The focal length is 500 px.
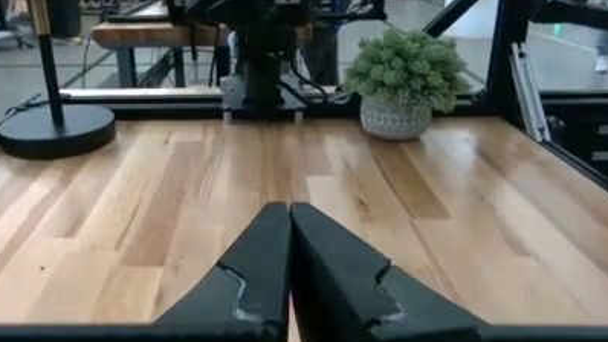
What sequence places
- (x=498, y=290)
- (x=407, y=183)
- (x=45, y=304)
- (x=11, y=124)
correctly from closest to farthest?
(x=45, y=304), (x=498, y=290), (x=407, y=183), (x=11, y=124)

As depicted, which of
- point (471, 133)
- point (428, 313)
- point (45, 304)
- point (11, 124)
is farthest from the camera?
point (471, 133)

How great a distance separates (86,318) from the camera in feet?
1.159

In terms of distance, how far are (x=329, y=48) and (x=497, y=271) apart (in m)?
0.423

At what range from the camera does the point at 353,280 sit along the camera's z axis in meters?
0.071

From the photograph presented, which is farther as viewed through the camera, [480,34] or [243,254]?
[480,34]

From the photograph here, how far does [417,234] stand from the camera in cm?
47.7

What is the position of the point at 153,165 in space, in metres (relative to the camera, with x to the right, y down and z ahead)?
(-0.188, -0.007, 0.601)

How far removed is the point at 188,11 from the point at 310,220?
1.764ft

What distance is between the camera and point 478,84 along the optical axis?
2.615 ft

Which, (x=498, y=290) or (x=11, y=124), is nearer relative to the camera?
(x=498, y=290)

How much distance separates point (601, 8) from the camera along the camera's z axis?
2.583 feet

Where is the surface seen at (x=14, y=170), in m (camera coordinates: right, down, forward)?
(-0.356, 0.000, 0.574)

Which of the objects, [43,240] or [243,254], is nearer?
[243,254]

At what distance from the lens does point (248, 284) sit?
0.068 meters

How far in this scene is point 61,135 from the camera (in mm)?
614

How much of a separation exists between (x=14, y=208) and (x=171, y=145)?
0.726ft

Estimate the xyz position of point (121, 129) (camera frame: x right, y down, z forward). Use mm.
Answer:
(-276, -63, 720)

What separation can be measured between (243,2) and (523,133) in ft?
1.450

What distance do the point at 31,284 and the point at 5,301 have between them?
0.076 ft

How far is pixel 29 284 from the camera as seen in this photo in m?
0.384

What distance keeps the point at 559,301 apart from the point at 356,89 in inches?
14.38

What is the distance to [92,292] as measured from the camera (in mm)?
381
